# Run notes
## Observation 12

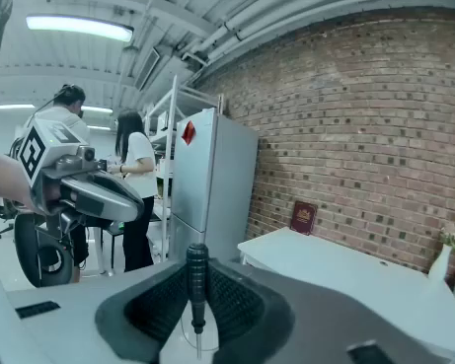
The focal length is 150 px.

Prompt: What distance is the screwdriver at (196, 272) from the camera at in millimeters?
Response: 98

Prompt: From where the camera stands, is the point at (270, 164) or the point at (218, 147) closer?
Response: point at (218, 147)

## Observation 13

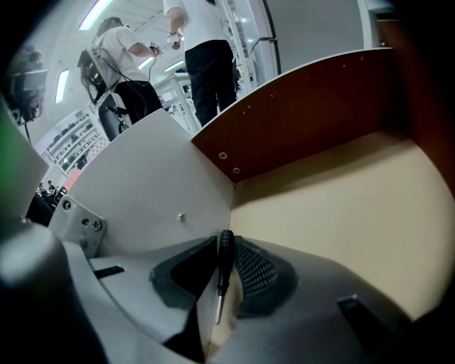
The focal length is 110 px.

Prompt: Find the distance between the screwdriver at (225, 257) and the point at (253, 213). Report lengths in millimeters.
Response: 60

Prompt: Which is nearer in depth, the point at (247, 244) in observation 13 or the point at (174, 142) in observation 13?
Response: point at (247, 244) in observation 13

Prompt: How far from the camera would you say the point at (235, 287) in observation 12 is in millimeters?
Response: 75

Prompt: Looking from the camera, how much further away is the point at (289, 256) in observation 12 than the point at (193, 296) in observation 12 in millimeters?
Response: 640

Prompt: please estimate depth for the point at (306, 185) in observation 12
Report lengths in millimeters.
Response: 1113

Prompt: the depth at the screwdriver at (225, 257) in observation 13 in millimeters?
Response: 101

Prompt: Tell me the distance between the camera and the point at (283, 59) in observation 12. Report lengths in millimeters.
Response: 1214

